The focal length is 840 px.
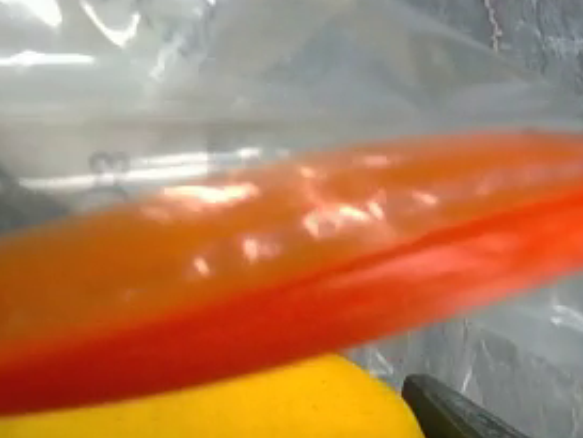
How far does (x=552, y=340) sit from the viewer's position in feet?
0.63

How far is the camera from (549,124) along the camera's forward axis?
220mm

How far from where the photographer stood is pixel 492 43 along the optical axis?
0.25 meters

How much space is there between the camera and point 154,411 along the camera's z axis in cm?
9.2

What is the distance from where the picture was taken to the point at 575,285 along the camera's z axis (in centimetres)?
20.1

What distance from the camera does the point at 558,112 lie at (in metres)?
0.23

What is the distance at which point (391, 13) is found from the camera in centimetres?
23.3
